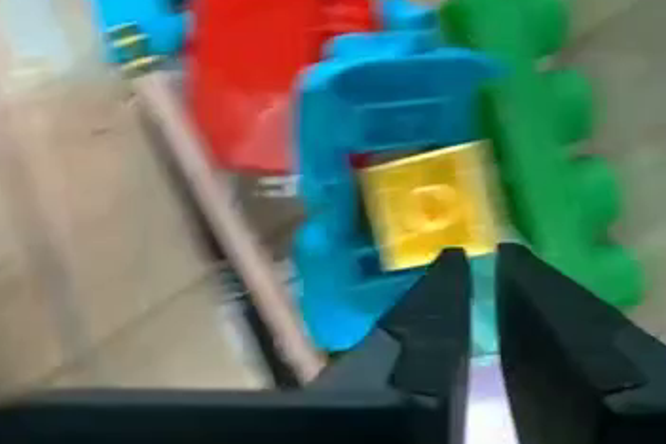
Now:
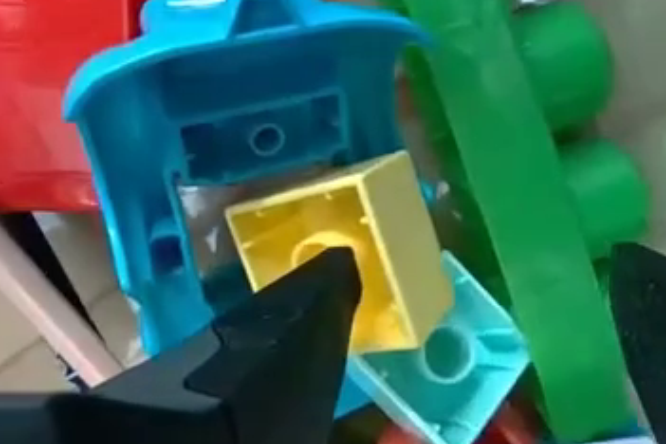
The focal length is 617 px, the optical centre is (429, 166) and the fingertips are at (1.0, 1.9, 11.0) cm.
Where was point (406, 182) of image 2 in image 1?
[483, 158]
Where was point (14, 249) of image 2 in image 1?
[228, 192]
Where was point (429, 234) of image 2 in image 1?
[494, 193]
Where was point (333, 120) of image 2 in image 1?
[440, 118]
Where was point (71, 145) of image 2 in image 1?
[274, 128]
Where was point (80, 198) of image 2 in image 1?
[274, 162]
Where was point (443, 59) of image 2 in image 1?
[503, 91]
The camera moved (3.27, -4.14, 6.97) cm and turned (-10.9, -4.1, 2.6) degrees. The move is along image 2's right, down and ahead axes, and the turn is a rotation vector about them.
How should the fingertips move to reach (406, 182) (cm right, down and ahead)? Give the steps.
Match in image 1: (483, 158)
Lens distortion: small
Corrected for the turn = (483, 158) rotated by (10.9, 4.1, -2.6) degrees = (526, 35)
Shift in y = 35 - 182 = -147 px
Pixels from centre = 35 - 166 = -131 px
Depth = (focal length * move down - pixels from centre * move ahead) / shift = (617 * (-4.14) - (-131) * 6.97) / (-147) = (-2554.38 - (-913.07)) / (-147) = -1641.31 / (-147) = 11.2 cm
Right of the camera = (x - centre x) * depth / focal length = (406 - 429) * 11.2 / 617 = -0.4 cm
Down from the camera = (y - centre y) * depth / focal length = (182 - 166) * 11.2 / 617 = 0.3 cm
From the fingertips = (right, down, depth) - fingertips = (-0.4, 0.3, 11.2) - (1.0, 1.9, 11.0) = (-1.4, -1.6, 0.2) cm
If I closed now, would that point be between the fingertips? maybe
